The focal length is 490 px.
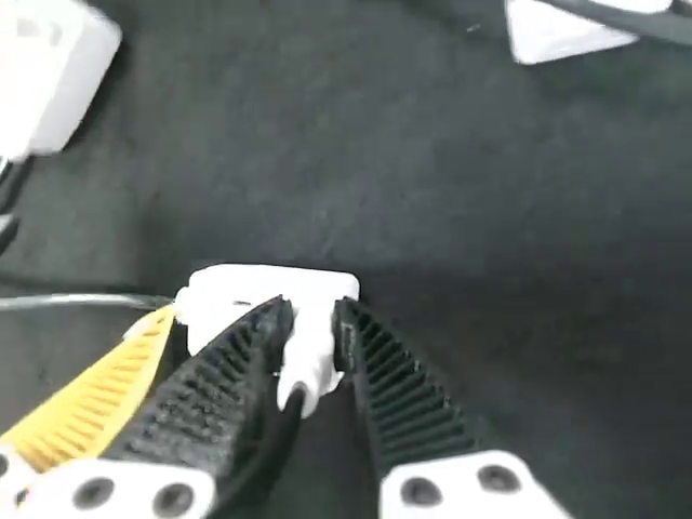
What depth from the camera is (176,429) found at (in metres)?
0.087

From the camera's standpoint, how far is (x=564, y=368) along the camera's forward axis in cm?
12.9

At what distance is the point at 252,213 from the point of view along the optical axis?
0.480 feet

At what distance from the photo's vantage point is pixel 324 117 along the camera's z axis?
0.136 m

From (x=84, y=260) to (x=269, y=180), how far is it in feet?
0.239

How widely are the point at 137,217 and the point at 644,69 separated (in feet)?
0.477

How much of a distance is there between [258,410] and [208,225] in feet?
0.234

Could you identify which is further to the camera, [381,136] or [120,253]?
[120,253]

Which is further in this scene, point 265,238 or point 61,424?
point 265,238

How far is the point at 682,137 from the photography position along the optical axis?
114mm

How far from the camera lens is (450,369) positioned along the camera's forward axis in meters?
0.138

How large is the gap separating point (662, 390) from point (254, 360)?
0.334 ft

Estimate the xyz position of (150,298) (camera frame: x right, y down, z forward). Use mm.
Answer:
(-62, 15, 161)

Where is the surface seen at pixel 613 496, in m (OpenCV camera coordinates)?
(0.073, 0.065, 0.131)

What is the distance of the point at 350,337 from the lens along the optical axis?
119 mm

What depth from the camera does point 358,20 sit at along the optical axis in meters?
0.129

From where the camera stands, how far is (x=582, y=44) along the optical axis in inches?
4.52

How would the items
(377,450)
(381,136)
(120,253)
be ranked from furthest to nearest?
(120,253)
(381,136)
(377,450)

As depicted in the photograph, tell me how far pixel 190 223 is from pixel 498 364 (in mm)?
99

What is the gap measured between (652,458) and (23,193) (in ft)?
0.679

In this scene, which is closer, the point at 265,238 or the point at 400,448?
the point at 400,448

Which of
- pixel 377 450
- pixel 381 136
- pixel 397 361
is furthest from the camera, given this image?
pixel 381 136

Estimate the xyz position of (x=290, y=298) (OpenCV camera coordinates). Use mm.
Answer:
(-14, 13, 137)
